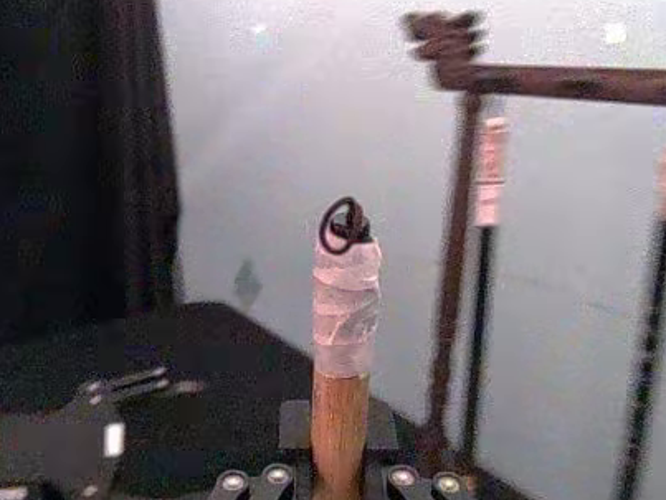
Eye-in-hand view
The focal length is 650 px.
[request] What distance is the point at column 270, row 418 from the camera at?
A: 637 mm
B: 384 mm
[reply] A
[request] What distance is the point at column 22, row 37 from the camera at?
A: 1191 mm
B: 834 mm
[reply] B
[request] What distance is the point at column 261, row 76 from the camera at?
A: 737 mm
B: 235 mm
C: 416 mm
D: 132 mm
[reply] A
